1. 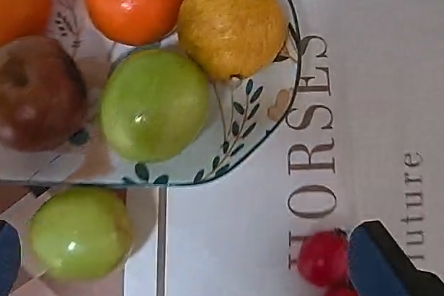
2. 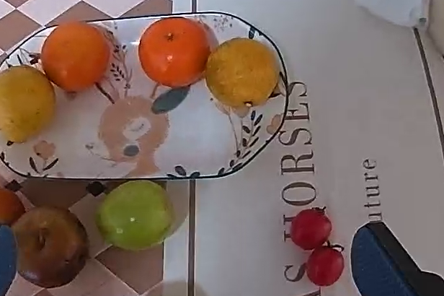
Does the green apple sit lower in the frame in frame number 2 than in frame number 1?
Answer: yes
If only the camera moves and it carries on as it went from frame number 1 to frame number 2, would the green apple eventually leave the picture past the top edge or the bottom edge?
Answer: the bottom edge
